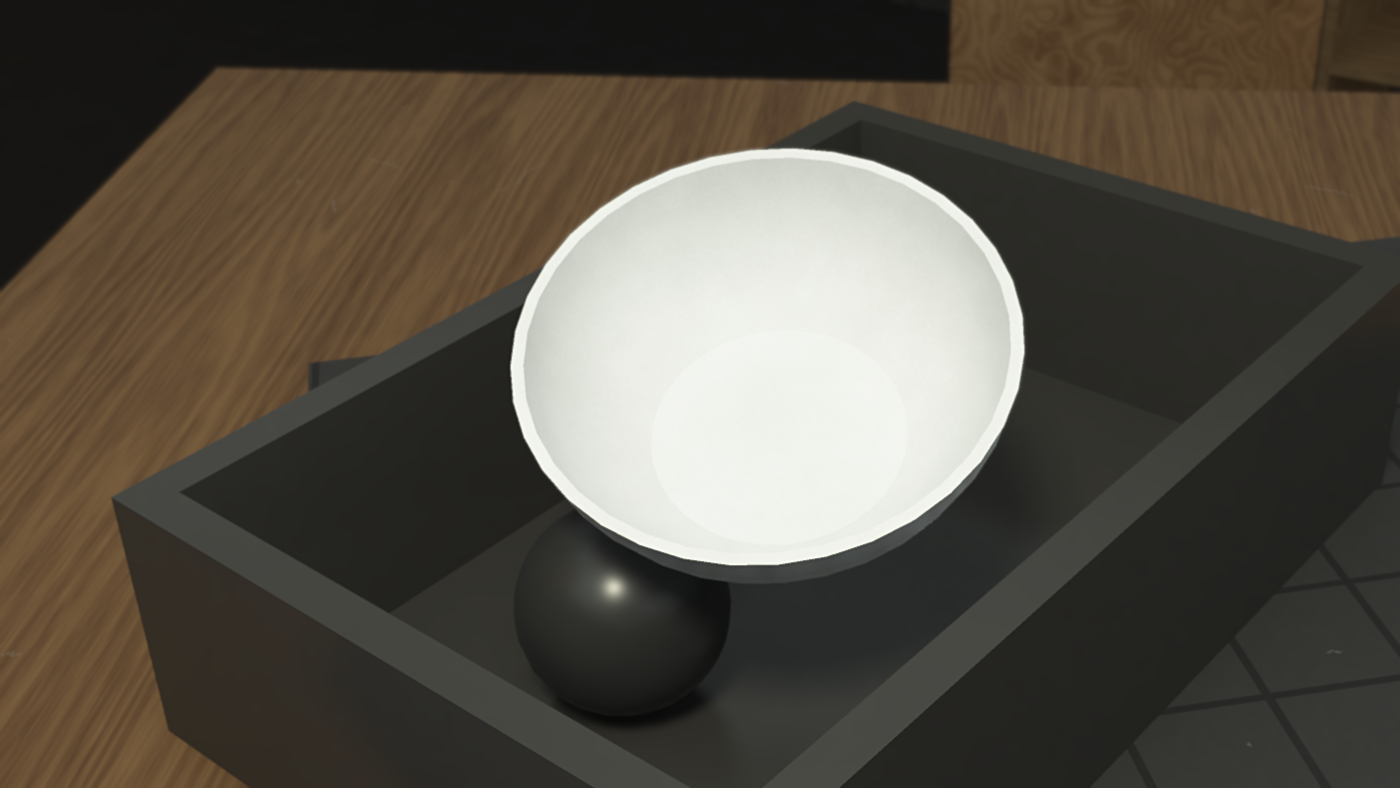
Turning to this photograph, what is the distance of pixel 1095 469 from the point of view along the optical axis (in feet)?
1.918

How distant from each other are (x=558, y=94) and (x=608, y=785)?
538 millimetres

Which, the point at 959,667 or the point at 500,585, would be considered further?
the point at 500,585

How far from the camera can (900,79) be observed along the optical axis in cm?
288.8

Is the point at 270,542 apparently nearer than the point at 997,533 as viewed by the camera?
Yes

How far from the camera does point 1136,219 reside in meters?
0.583

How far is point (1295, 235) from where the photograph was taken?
55.6cm

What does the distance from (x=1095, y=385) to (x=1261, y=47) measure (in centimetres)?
174.9

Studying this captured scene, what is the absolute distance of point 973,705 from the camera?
0.404 metres

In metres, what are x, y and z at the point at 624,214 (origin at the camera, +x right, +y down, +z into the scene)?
(-0.019, -0.046, 0.492)

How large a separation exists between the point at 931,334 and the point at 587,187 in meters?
0.314

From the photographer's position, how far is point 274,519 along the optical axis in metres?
0.493

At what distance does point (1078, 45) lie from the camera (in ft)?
7.452

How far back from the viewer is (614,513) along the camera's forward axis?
464 mm

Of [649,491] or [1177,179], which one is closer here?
[649,491]

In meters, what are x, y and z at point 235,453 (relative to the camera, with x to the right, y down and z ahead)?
(-0.117, 0.015, 0.479)

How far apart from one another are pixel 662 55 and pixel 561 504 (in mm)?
2496
